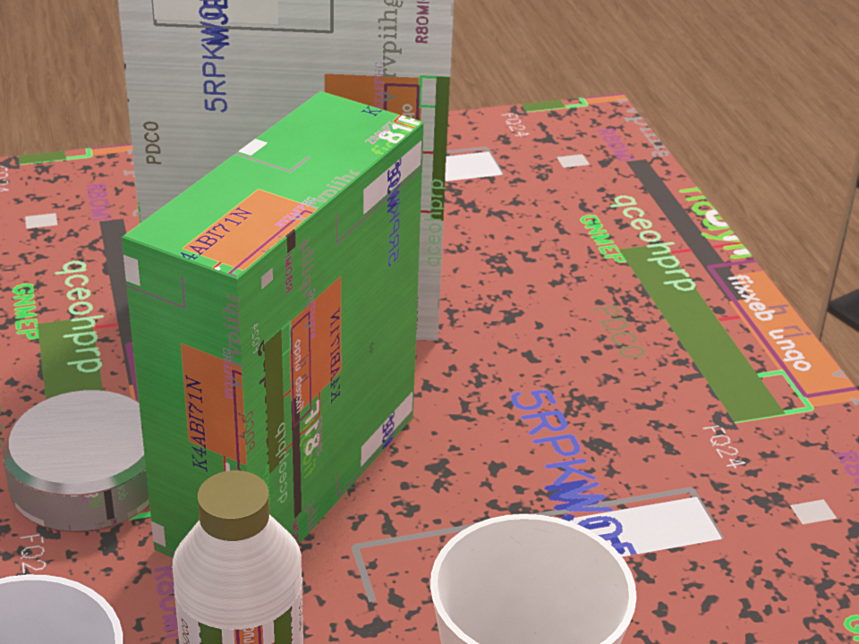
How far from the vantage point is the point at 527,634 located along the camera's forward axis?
2.401ft

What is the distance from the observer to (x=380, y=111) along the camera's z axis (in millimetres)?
777

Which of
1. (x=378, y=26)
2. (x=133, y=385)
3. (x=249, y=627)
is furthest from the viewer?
(x=133, y=385)

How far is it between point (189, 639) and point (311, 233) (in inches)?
7.56

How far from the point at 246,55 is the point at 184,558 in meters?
0.31

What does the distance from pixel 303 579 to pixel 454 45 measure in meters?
2.59

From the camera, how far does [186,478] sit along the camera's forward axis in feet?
2.44

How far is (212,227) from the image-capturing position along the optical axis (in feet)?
2.24

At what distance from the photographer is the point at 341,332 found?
762mm

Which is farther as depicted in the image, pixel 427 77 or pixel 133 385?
pixel 133 385

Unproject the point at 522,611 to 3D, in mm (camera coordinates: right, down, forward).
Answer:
(45, 140, 726)

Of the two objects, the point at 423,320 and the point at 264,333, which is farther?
the point at 423,320

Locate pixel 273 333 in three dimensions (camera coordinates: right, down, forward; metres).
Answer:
(-0.072, 0.005, 0.697)

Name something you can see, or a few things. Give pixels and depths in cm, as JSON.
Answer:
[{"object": "bottle", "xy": [237, 569], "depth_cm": 63.9}, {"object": "can", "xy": [78, 461], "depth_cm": 79.4}]

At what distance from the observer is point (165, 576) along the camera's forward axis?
2.551 ft

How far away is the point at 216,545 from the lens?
63.8cm

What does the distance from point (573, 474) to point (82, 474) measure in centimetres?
27.1

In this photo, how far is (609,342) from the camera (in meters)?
0.95
